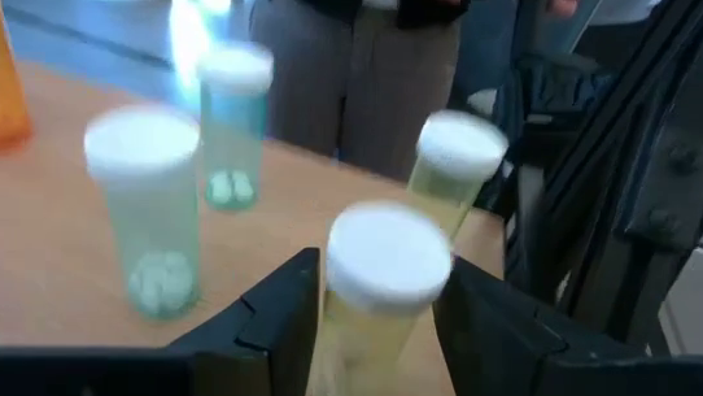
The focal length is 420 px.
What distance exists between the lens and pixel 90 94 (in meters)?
0.23

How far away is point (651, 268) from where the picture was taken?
11.7 cm

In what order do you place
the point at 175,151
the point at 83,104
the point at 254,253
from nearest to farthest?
the point at 175,151
the point at 254,253
the point at 83,104

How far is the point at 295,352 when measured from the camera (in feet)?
0.25

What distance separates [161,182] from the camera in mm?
105

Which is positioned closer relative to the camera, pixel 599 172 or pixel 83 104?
pixel 599 172

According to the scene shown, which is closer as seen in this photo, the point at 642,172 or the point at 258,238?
the point at 642,172

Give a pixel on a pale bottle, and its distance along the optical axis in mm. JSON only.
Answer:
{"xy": [378, 299], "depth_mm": 80}

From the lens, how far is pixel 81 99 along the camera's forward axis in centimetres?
23.0

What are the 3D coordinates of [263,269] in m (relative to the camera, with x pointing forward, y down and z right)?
(0.162, 0.028, -0.034)

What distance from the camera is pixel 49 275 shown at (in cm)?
14.9

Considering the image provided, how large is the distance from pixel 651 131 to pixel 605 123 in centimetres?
2.5

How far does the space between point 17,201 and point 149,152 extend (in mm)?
117

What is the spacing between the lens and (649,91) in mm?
125

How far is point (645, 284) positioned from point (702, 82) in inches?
2.28

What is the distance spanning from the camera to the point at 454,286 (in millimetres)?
88

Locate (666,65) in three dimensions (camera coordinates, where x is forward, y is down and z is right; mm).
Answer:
(122, -38, 90)

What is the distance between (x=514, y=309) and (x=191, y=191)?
0.286 ft
